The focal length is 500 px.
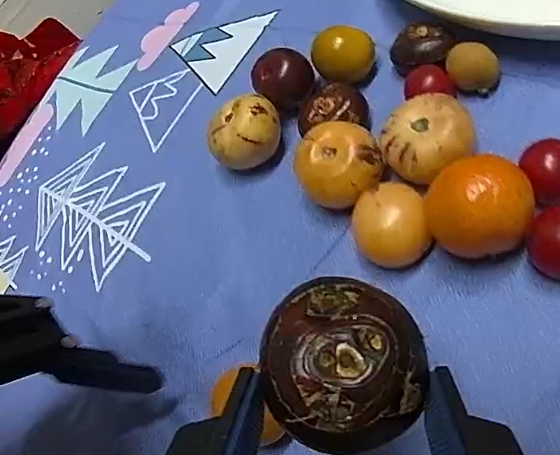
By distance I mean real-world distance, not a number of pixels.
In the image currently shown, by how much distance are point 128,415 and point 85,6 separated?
132.5cm

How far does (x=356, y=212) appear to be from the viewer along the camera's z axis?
229mm

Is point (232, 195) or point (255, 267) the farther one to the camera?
point (232, 195)

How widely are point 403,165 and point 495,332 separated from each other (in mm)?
88

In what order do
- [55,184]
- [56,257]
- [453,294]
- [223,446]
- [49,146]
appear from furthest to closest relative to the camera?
1. [49,146]
2. [55,184]
3. [56,257]
4. [453,294]
5. [223,446]

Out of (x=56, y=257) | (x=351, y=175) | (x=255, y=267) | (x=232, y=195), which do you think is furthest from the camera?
(x=56, y=257)

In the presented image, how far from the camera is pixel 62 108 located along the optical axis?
1.567 feet

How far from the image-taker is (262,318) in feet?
0.833

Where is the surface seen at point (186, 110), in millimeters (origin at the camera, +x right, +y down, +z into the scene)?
(-72, -89, 369)

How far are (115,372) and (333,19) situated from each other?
27.3 cm

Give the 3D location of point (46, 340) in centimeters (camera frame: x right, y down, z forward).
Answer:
(-11.1, 5.0, 21.2)

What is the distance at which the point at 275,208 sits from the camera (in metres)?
0.282

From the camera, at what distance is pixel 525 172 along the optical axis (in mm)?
201

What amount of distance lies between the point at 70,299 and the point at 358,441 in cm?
29.2

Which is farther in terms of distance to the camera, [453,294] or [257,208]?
[257,208]

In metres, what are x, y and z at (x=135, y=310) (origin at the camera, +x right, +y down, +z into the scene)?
(-0.091, 0.051, 0.301)

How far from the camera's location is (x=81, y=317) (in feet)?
1.063

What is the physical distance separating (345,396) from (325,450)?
1.6cm

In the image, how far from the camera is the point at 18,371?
195 millimetres

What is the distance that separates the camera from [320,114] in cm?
27.2

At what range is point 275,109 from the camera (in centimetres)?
28.9

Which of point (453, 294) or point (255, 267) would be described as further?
point (255, 267)

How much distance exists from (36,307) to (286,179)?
155 mm
